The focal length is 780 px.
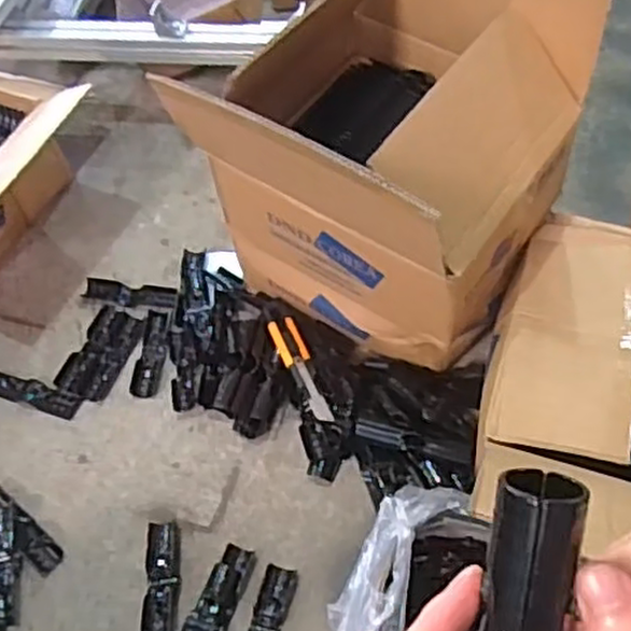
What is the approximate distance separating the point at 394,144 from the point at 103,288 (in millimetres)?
533

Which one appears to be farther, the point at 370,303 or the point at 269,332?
the point at 269,332

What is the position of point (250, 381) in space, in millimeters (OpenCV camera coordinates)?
(-76, 79, 936)

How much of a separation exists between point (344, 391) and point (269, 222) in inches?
8.22

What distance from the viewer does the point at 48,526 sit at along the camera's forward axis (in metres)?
0.890

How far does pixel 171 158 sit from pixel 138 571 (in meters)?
0.665

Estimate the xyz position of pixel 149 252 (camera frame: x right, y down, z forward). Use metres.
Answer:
(-0.230, -0.087, 1.115)

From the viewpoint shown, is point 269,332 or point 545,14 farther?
point 269,332

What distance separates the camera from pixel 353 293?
86.8 centimetres

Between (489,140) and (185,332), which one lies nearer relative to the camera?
(489,140)

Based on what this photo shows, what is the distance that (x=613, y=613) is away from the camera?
0.807 feet

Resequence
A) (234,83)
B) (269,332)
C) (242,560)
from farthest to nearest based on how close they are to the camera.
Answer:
(269,332)
(242,560)
(234,83)

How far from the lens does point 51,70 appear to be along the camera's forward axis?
1.379 m

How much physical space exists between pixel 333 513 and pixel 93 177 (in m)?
0.664

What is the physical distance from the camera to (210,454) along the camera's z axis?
92.2cm

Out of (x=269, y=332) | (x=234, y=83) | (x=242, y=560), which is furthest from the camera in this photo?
(x=269, y=332)

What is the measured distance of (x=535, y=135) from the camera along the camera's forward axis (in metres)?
0.798

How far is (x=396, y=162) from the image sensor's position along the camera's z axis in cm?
71.6

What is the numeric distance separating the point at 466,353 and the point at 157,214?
1.640 feet

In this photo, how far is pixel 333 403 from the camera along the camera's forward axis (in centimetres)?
89.9

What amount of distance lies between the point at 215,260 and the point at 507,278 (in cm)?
41.6

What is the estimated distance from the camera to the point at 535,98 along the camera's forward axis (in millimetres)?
801

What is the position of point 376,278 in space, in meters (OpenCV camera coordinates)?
(0.064, -0.038, 0.818)
